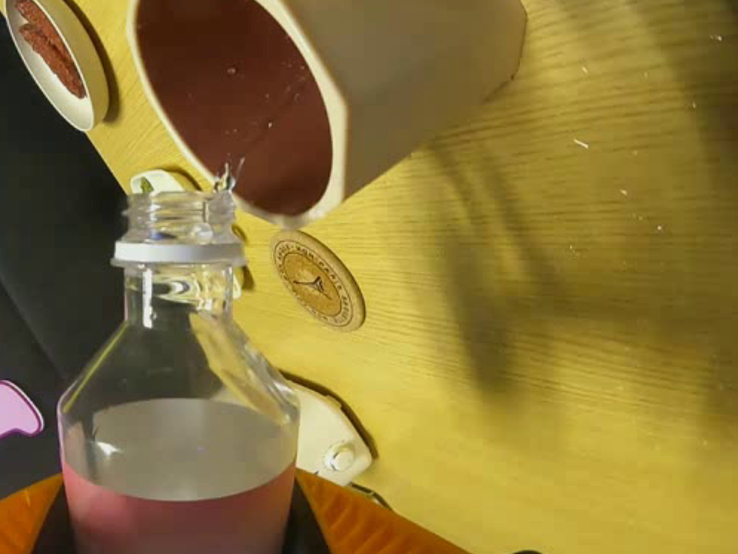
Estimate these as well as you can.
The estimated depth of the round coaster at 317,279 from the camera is 40.2 centimeters.
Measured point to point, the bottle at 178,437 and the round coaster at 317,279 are 31.3 centimeters apart.
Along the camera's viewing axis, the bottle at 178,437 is 9.1 centimeters out.
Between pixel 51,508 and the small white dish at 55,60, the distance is 56.6 centimeters.
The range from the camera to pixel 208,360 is 10.2 centimeters.
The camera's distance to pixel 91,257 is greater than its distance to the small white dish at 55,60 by 22.7 centimeters.
